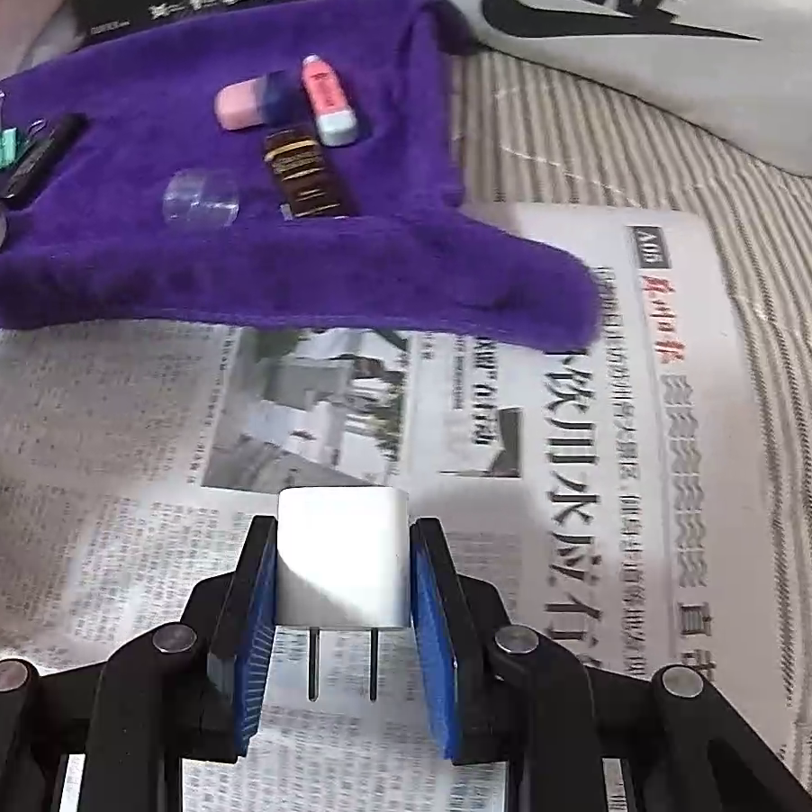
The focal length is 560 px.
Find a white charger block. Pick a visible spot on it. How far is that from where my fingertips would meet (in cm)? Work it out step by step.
Where the fingertips would meet: at (351, 544), depth ~ 12.9 cm
White charger block: at (342, 542), depth ~ 10.4 cm
Forward = object depth - fingertip depth = 10.4 - 12.9 = -2.5 cm
Right of the fingertips ~ -0.2 cm
Down from the fingertips ~ -0.8 cm
Straight-line distance = sqrt(forward**2 + right**2 + down**2) = sqrt((-2.5)**2 + (-0.2)**2 + (-0.8)**2) = 2.6 cm
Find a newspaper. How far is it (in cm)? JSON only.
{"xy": [597, 481], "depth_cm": 14.7}
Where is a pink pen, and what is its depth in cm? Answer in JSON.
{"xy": [337, 123], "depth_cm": 22.5}
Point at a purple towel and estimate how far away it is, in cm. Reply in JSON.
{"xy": [92, 249], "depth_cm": 17.7}
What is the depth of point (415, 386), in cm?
17.3
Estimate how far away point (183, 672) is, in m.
0.072
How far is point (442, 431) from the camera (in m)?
0.164
